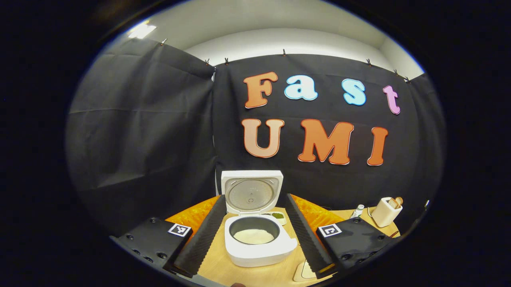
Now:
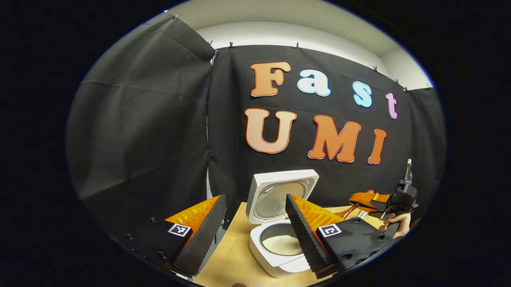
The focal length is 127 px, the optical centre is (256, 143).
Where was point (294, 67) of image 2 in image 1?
[281, 76]
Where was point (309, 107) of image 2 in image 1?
[297, 113]
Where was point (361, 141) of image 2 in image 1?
[355, 142]
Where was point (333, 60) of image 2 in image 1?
[321, 61]
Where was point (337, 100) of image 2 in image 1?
[325, 102]
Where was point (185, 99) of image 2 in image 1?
[191, 116]
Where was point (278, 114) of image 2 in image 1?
[268, 122]
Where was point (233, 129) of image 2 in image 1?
[233, 138]
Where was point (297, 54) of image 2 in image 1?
[284, 61]
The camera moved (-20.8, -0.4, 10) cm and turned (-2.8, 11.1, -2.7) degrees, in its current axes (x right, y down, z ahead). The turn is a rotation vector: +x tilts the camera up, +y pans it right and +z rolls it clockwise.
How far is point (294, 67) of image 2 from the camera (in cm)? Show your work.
Match in image 1: (281, 76)
Lens distortion: too large to triangulate
Depth: about 71.6 cm
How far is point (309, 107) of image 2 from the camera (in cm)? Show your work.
Match in image 1: (297, 113)
Lens distortion: too large to triangulate
Depth: about 71.8 cm
